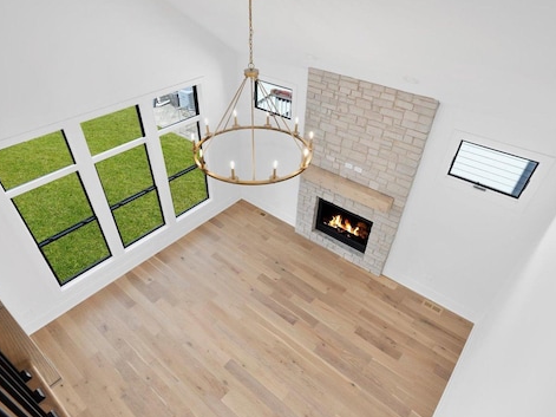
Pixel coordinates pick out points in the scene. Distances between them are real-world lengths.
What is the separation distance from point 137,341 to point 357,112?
3922mm

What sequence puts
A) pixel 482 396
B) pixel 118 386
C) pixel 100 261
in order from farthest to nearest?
pixel 100 261, pixel 118 386, pixel 482 396

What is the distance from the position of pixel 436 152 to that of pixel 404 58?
137 centimetres

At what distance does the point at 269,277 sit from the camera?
5400mm

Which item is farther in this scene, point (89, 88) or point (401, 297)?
point (401, 297)

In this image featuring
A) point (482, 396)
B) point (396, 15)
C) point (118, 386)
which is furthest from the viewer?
point (118, 386)

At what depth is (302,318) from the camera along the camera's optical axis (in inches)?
190

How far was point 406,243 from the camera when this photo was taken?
5033 millimetres

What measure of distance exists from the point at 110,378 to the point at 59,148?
6.80 meters

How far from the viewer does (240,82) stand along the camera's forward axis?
5.82m

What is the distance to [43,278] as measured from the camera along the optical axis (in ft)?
14.1

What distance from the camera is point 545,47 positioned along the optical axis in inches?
90.7

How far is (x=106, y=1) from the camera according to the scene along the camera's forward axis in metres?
3.79

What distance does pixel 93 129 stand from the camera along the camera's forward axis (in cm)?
940

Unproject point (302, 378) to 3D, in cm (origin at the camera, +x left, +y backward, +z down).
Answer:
(-28, -416, 196)

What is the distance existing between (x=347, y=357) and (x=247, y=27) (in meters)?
4.05

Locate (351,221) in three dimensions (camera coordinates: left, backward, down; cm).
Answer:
(-112, -567, 21)

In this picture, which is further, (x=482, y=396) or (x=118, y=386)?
(x=118, y=386)

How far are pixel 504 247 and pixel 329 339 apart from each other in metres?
2.27

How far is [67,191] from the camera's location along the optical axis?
753 centimetres

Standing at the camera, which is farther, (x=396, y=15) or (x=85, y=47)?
(x=85, y=47)

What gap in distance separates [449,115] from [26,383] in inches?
164

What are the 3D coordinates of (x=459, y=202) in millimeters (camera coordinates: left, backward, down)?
(-2086, -4308, -61)
